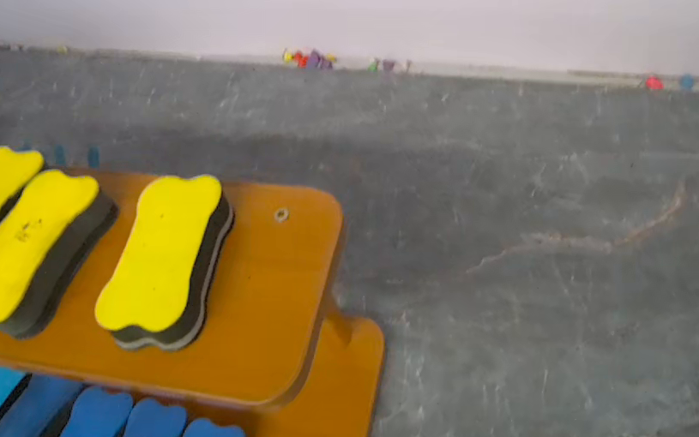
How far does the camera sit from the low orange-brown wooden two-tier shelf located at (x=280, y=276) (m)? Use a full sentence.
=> The depth of the low orange-brown wooden two-tier shelf located at (x=280, y=276) is 0.268 metres.
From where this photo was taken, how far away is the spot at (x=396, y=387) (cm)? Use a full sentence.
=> The camera sees the spot at (x=396, y=387) at a depth of 38.1 centimetres.
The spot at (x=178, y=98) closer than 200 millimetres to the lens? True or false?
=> false
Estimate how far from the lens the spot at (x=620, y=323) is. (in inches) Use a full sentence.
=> From the lens, the spot at (x=620, y=323) is about 14.7 inches away.
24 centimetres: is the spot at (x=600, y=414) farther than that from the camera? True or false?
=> true
